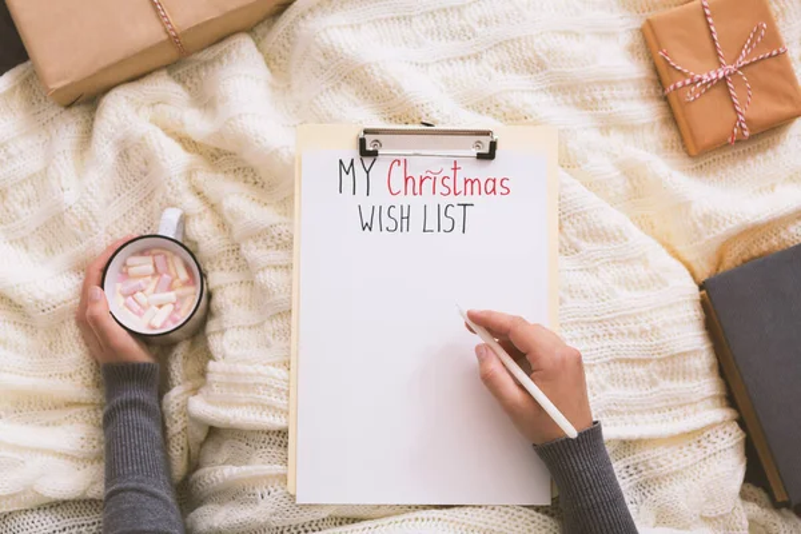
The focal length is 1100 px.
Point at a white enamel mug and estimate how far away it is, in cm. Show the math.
Location: (178, 250)
Edge pixels: (162, 343), (164, 210)
Span in pixels = sqrt((164 - 162)^2 + (343 - 210)^2) = 133 px
Actual span: about 11.2 cm
Depth = focal length * actual span / span in pixels = 1100 * 11.2 / 133 = 92.6 cm
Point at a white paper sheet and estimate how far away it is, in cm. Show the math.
Location: (414, 327)
Edge pixels: (401, 501), (425, 159)
Span in pixels = sqrt((425 - 401)^2 + (501 - 159)^2) = 343 px
Actual span: about 28.4 cm
Depth = focal length * actual span / span in pixels = 1100 * 28.4 / 343 = 91.1 cm
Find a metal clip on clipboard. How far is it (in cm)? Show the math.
Location: (427, 142)
Edge pixels: (359, 142), (497, 143)
Span in pixels = sqrt((497 - 359)^2 + (143 - 142)^2) = 138 px
Actual span: about 11.5 cm
Depth = focal length * actual span / span in pixels = 1100 * 11.5 / 138 = 91.7 cm
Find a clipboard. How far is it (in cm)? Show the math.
Location: (418, 148)
Edge pixels: (293, 309), (549, 127)
Span in pixels = sqrt((549 - 293)^2 + (309 - 127)^2) = 314 px
Actual span: about 26.4 cm
Depth = focal length * actual span / span in pixels = 1100 * 26.4 / 314 = 92.5 cm
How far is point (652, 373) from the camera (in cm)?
91.1
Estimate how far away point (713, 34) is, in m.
0.959
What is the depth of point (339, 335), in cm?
91.0
